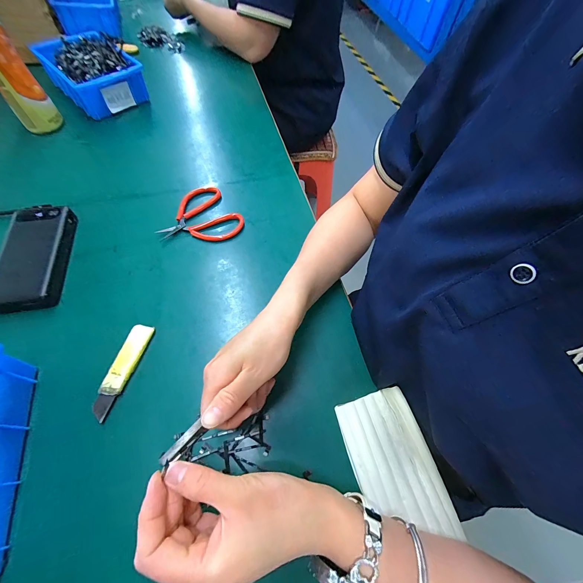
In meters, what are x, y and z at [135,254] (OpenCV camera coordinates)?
(-0.228, -0.054, 0.409)

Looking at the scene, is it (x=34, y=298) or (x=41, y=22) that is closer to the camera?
(x=34, y=298)

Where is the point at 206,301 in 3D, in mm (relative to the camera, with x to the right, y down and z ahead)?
(-113, 13, 375)

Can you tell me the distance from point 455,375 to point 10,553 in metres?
0.394

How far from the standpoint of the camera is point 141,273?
0.393 meters

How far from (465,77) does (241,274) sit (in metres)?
0.304

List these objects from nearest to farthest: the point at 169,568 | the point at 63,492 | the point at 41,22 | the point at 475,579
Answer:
the point at 169,568 < the point at 475,579 < the point at 63,492 < the point at 41,22

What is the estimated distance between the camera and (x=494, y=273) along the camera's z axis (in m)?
0.172

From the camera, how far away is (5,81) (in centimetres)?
46.9

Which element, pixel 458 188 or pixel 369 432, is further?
pixel 369 432

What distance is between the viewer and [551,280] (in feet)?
0.489

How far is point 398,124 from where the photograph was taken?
284mm

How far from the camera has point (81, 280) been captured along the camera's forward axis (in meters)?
0.378

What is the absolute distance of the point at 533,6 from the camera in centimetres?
16.9

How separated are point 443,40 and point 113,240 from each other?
208.8 centimetres

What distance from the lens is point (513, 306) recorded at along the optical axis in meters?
0.166

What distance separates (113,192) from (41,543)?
1.478 feet

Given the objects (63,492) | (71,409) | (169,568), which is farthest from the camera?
(71,409)

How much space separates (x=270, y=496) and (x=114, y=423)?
7.92 inches

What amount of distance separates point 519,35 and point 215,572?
376 mm

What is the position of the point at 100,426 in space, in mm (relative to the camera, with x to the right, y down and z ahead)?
(-199, 140, 292)

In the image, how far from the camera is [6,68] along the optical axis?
45.9 cm

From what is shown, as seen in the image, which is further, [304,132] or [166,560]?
[304,132]
